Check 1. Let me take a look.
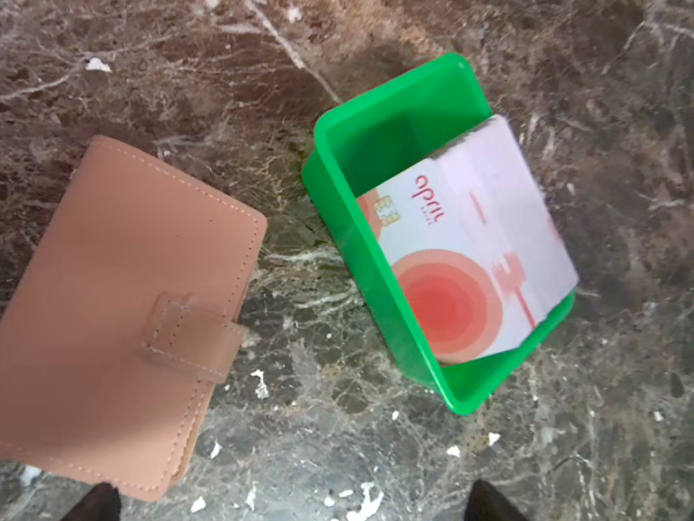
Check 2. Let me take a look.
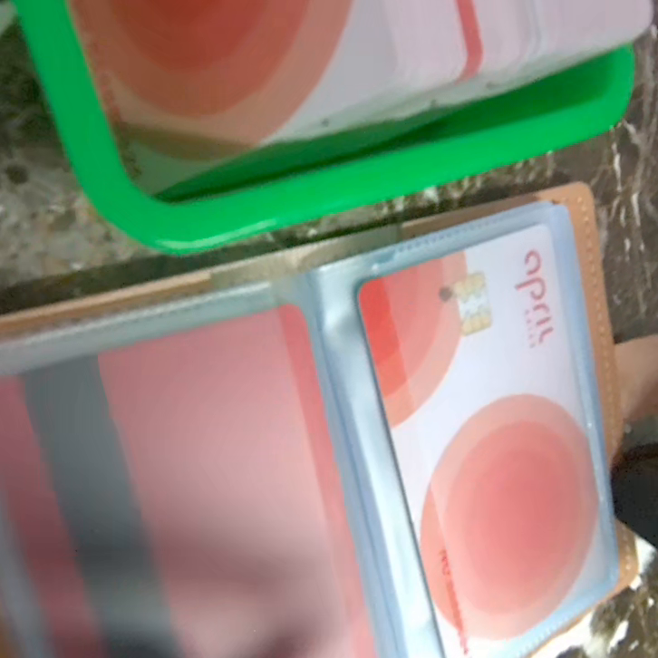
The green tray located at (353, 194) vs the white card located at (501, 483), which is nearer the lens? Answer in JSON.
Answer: {"result": "green tray"}
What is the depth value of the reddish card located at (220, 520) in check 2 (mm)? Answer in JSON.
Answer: {"result_mm": 107}
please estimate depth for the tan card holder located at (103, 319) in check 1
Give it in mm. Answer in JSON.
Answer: {"result_mm": 142}
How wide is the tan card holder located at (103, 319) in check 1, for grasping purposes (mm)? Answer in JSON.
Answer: {"result_mm": 75}
